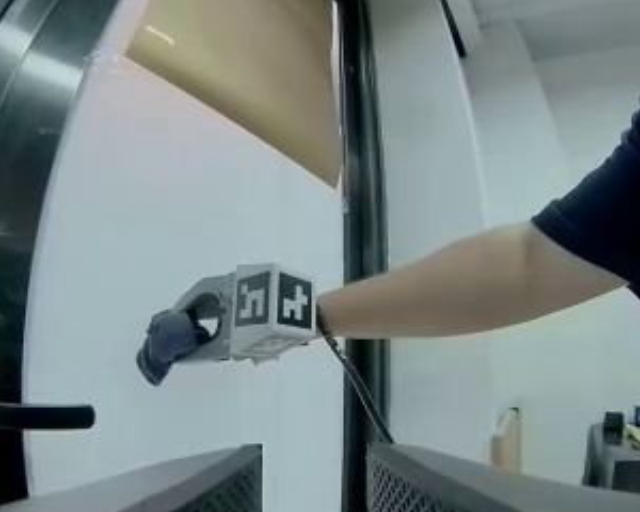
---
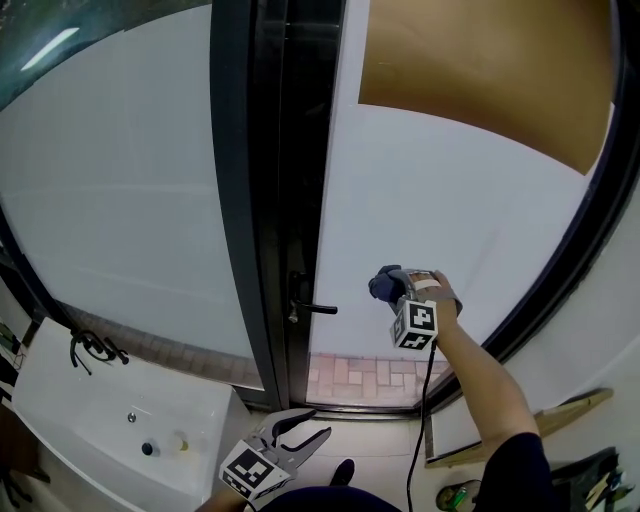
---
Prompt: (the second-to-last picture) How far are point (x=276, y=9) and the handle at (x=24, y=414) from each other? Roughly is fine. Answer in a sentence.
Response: The vector from point (x=276, y=9) to the handle at (x=24, y=414) has a length of 90 cm.

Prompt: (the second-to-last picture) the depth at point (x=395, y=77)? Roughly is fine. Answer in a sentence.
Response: The distance from the camera to point (x=395, y=77) is 96 cm.

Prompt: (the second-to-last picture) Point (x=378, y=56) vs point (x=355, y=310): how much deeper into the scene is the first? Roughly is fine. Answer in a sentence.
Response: The range offset of point (x=378, y=56) beyond point (x=355, y=310) is 65 cm.

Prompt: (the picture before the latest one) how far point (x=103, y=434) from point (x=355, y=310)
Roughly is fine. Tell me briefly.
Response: Straight-line distance, point (x=103, y=434) to point (x=355, y=310): 34 cm.

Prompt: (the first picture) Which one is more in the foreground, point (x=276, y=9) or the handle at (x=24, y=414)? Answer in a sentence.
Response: Between point (x=276, y=9) and the handle at (x=24, y=414), the one more in the foreground is the handle at (x=24, y=414).

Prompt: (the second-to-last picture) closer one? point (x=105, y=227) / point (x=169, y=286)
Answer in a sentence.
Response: Looking at point (x=105, y=227) and point (x=169, y=286), what sits nearer the lens is point (x=105, y=227).

